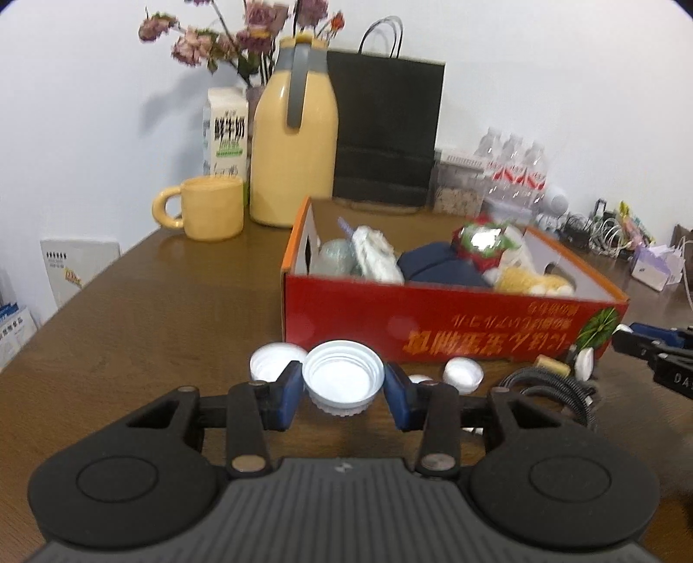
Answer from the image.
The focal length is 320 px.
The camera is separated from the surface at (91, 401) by 6.6 in.
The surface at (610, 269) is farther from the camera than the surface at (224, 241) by 5.1 in.
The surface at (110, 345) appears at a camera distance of 8.7 in.
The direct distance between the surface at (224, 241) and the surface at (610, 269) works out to 31.8 in.
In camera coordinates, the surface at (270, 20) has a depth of 15.2 in.
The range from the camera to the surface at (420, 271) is 12.6 in.
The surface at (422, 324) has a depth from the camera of 8.8 in.
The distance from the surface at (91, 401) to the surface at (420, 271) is 12.4 in.
